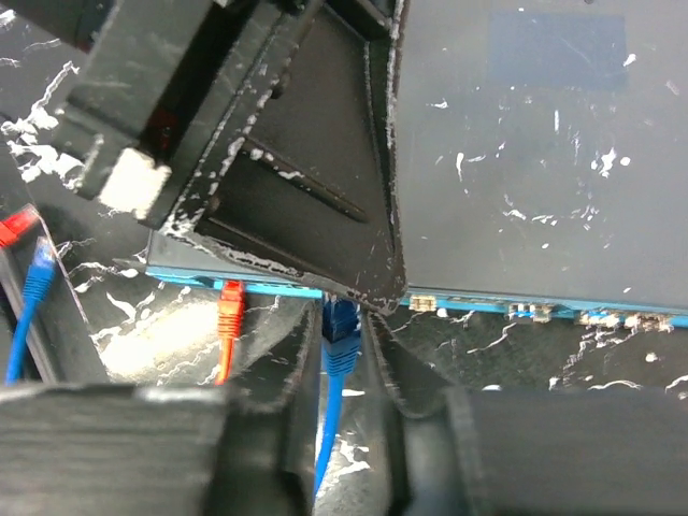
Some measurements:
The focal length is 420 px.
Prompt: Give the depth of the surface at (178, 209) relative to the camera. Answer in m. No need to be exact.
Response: Around 0.08m

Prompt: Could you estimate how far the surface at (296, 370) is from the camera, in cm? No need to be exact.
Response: Around 9cm

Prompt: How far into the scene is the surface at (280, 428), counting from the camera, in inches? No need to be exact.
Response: Around 2in

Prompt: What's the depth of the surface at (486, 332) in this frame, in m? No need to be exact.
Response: Around 0.25m

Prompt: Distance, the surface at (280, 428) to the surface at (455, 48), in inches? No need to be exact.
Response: Around 10in

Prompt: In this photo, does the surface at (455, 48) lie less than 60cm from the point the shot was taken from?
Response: Yes

